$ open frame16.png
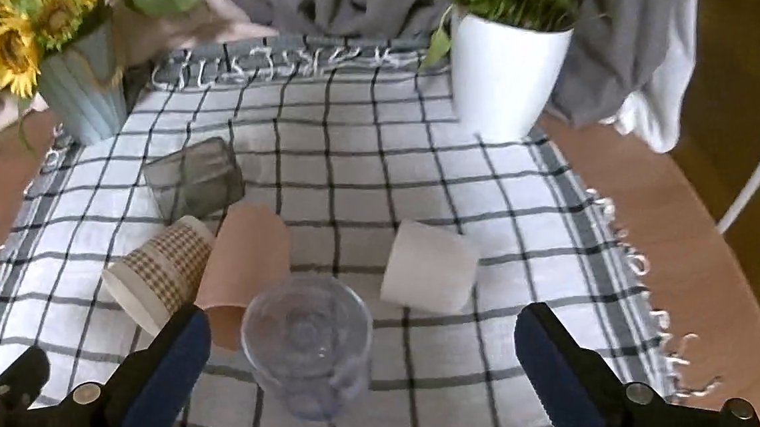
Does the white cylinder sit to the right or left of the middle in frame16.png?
Right

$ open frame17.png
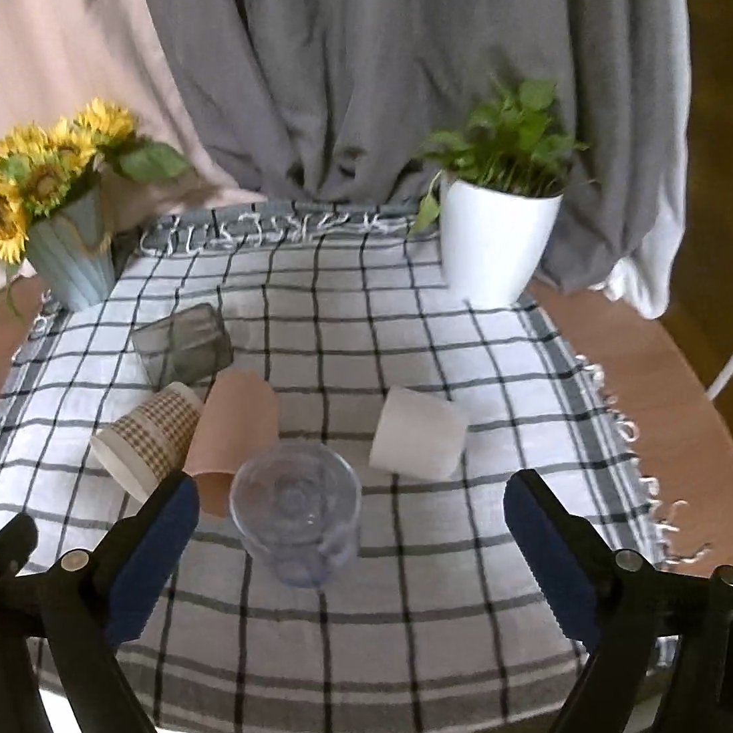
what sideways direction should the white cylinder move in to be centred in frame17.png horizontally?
Left

